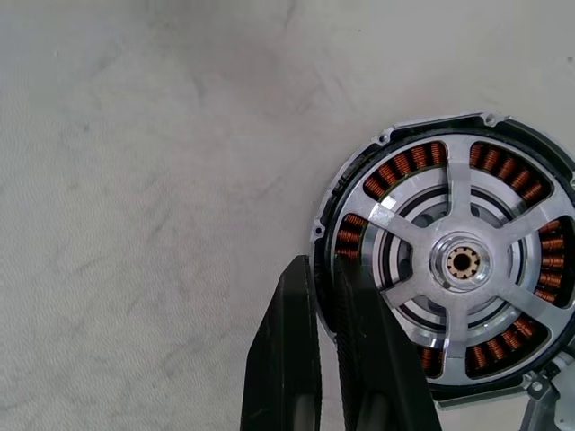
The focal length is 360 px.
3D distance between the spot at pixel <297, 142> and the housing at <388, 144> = 40mm
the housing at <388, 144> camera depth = 102mm
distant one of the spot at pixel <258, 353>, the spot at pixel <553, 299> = the spot at pixel <553, 299>
